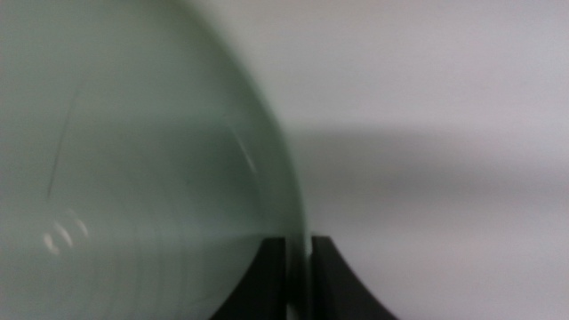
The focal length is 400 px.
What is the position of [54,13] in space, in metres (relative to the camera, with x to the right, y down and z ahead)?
(-0.065, -0.043, 0.117)

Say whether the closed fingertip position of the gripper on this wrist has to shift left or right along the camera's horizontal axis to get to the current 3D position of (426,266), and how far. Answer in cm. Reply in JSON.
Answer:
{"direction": "right", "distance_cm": 3.7}

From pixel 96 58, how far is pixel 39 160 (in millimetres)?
35

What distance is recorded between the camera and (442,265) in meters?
0.120

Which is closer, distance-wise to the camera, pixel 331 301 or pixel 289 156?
pixel 331 301

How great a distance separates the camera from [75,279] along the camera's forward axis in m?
0.122

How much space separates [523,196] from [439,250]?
0.029 m

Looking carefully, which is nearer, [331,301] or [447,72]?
[331,301]

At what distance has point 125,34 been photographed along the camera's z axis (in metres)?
0.117

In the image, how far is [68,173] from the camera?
12.0 centimetres

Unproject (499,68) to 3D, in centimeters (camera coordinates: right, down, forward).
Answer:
(6.3, -2.7, 11.5)

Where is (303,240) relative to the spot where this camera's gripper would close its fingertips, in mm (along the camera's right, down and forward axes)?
(0, -9, 2)

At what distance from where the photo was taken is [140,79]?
11.8 centimetres

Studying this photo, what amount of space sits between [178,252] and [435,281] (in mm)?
77

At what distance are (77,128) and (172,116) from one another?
1.11 inches

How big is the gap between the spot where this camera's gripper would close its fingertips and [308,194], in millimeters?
23

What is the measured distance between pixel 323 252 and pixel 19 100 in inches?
3.85

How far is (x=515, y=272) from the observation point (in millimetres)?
119

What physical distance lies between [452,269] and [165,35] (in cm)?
10.9

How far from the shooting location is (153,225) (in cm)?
12.1

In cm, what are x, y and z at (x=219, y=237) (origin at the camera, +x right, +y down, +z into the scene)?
(-1.8, 2.3, 12.1)

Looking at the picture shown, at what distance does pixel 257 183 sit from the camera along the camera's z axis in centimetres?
11.9

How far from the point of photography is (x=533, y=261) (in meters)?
0.118

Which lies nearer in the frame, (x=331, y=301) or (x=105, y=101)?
(x=331, y=301)
